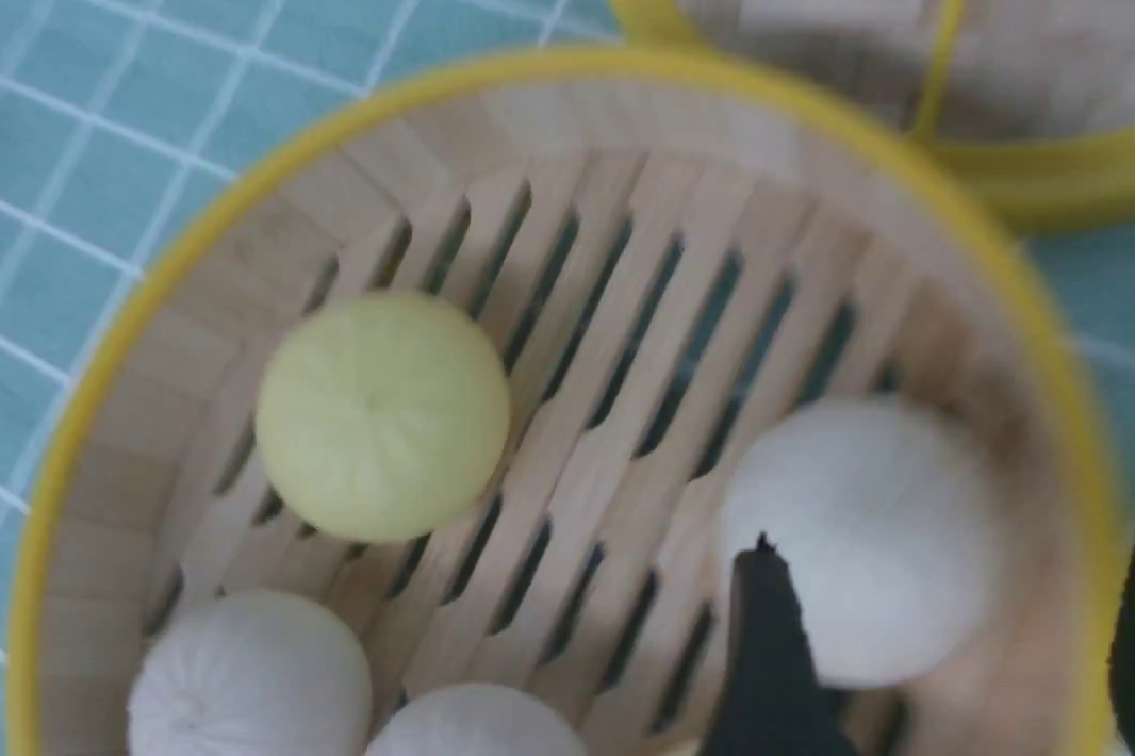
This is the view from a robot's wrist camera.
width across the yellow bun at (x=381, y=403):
2.1 in
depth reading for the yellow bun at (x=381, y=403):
7.9 in
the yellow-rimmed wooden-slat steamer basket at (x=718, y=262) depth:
8.6 in
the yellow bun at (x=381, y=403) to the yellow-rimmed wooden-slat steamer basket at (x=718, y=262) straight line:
3.2 in
